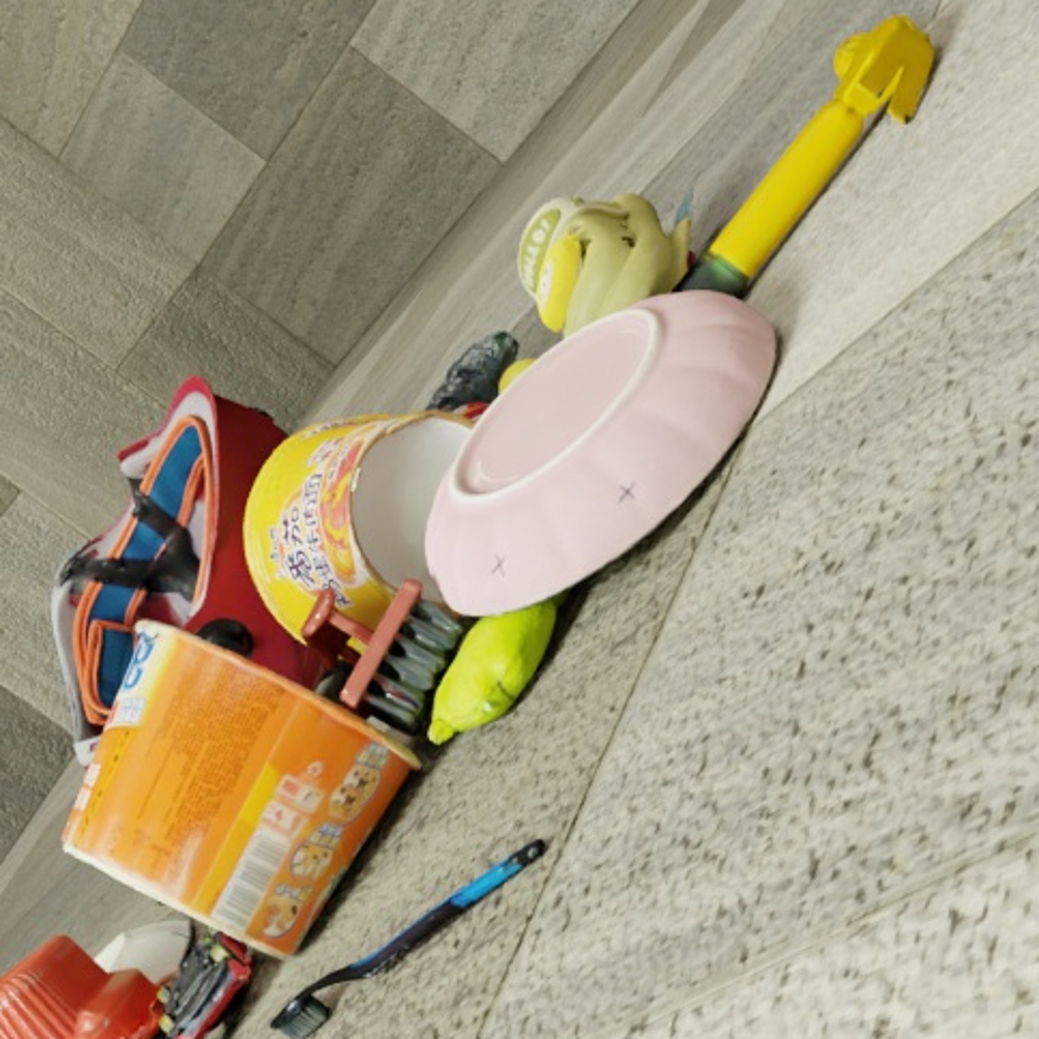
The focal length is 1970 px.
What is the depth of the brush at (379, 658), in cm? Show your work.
Edges: (308, 618), (446, 674)
True span parallel to the image plane ≈ 7.1 cm
Span in the image = √((446 − 308)² + (674 − 618)²) = 149 px
Distance = focal length × true span / span in the image = 1970 × 7.1 / 149 = 93.9 cm
